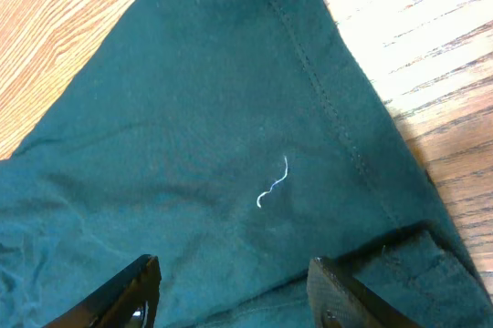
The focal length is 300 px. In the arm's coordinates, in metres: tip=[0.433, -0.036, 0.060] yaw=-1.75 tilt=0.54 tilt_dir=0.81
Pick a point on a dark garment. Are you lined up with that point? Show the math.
Dark garment: at (220, 87)
Where the gripper would land: (292, 212)
Error right in the image ~ -0.044 m
Error up in the image ~ 0.066 m
Image right, in the arm's axes = (cos(yaw), sin(yaw)) = (cos(-1.75), sin(-1.75)) = (-0.178, -0.984)
Image up, in the arm's axes = (-sin(yaw), cos(yaw)) = (0.984, -0.178)
Move = error right * image right + error up * image up = -0.044 * (-0.178, -0.984) + 0.066 * (0.984, -0.178) = (0.073, 0.032) m
New position = tip + move = (0.433, -0.036) + (0.073, 0.032) = (0.506, -0.004) m
Length of the move = sqrt(0.073**2 + 0.032**2) = 0.080 m
Lined up (within 0.02 m)? 0.080 >= 0.02, so no
